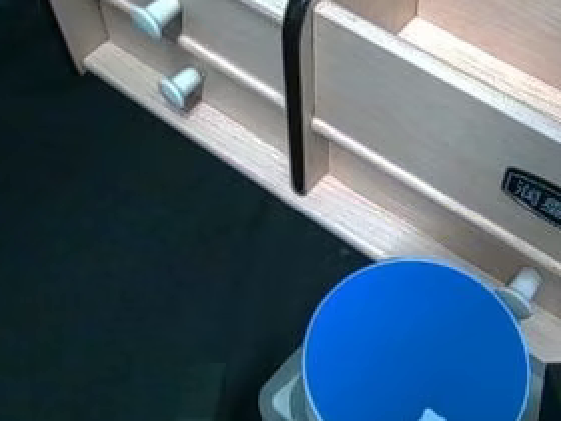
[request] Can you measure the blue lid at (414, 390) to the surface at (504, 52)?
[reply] 11.4cm
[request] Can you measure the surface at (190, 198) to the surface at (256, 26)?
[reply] 7.5cm
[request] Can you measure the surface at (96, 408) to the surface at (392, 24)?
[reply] 14.8cm
